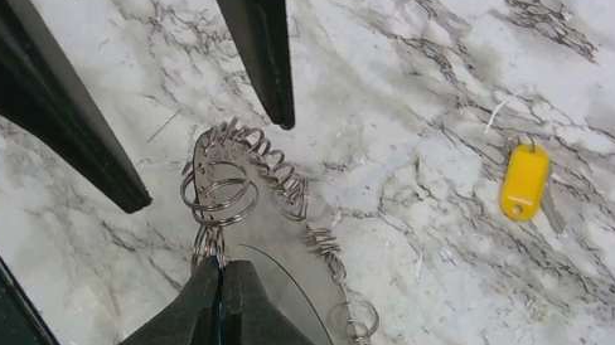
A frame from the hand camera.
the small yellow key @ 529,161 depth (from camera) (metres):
0.298
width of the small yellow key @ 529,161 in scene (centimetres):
2.3
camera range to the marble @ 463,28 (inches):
13.1
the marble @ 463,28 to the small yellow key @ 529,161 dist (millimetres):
103
